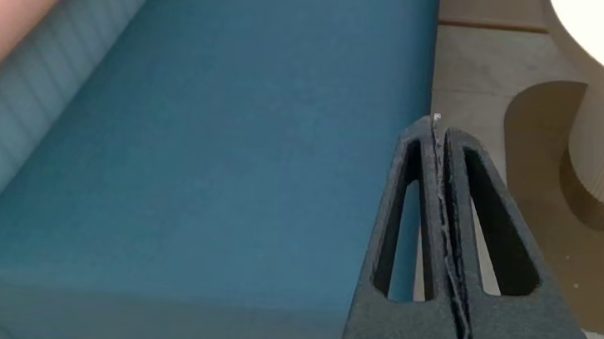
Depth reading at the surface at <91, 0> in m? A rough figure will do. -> 0.85
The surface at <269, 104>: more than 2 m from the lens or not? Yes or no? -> No
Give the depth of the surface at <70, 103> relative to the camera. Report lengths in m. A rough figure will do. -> 0.80
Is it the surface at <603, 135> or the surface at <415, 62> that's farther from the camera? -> surface at <603, 135>
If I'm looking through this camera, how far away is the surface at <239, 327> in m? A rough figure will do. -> 0.61
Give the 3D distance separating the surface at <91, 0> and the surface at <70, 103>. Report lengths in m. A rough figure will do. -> 0.17
